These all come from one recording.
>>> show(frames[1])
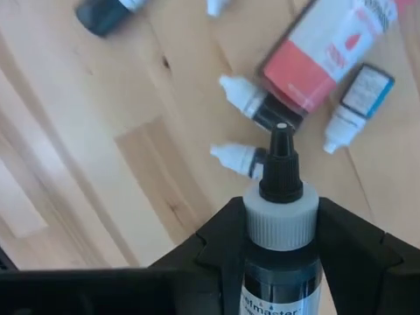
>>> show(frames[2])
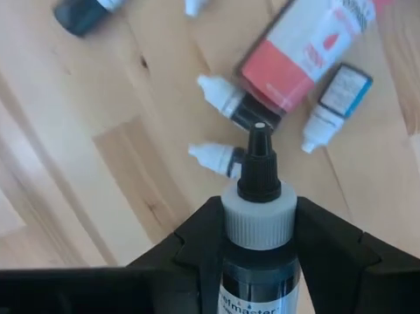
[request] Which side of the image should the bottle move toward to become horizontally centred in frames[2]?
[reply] Left.
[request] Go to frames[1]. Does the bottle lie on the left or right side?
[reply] Right.
